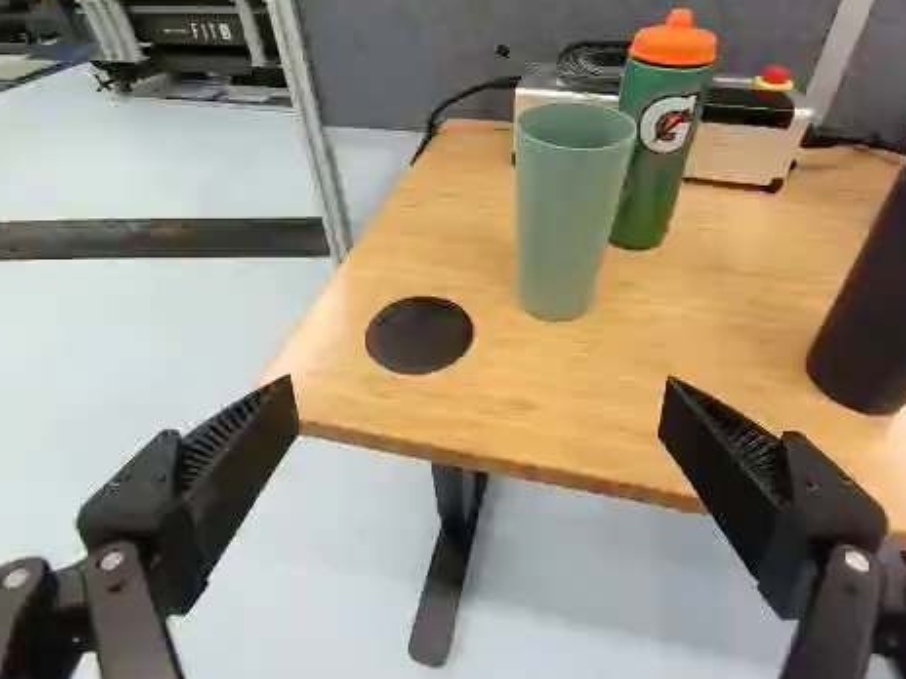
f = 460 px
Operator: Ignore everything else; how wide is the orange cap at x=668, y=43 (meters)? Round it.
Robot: 0.06 m
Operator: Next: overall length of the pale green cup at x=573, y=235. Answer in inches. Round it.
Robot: 7 in
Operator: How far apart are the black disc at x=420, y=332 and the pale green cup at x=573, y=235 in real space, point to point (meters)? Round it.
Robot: 0.16 m
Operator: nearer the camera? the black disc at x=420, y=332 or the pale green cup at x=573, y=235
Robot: The pale green cup
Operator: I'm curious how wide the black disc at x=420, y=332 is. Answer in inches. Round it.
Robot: 4 in
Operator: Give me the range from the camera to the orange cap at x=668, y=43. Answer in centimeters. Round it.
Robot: 38 cm
